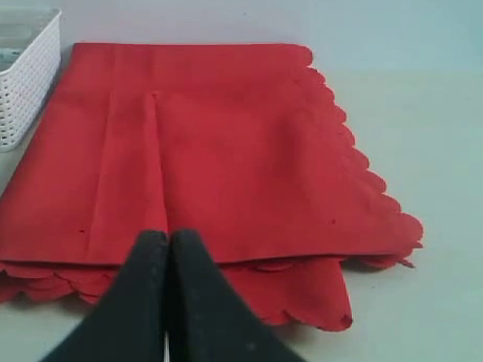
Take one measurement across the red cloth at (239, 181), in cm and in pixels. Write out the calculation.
Actual span ≈ 32.1 cm
Endpoints: (20, 163), (382, 193)
Span in pixels = √((382 − 20)² + (193 − 163)²) = 363 px
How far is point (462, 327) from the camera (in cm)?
33.9
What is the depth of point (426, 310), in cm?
35.1
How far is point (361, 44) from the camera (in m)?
0.68
